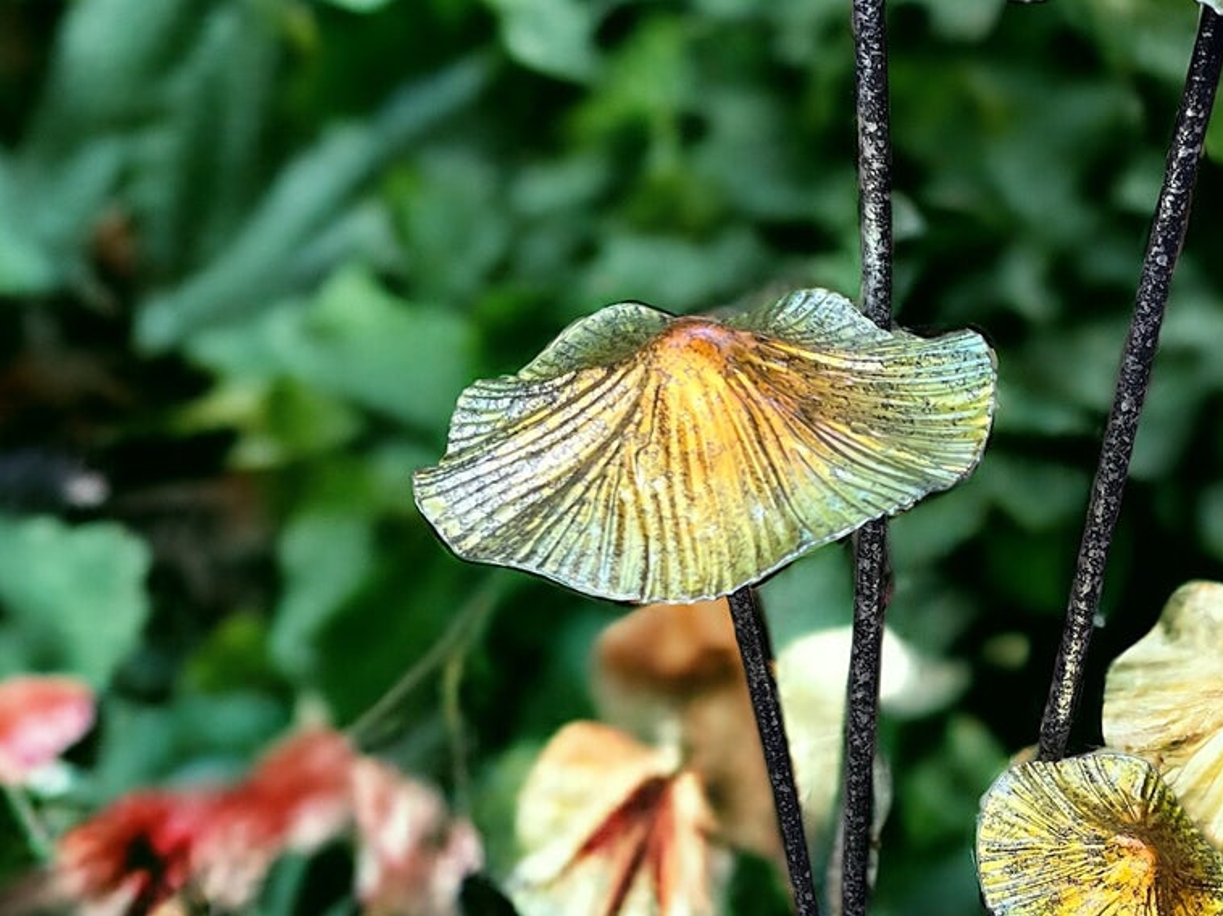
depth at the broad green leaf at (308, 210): 839 millimetres.
